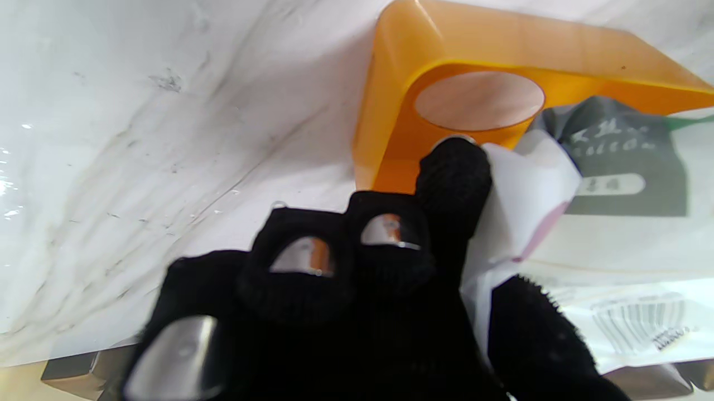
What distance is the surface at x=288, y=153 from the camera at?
208 millimetres.
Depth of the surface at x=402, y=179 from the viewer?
235 millimetres.
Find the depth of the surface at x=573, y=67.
114 millimetres.
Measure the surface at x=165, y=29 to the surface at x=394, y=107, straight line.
109 millimetres.
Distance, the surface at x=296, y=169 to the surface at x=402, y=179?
80 millimetres.
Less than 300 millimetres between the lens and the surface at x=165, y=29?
Yes.
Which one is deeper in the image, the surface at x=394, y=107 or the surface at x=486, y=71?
The surface at x=486, y=71.
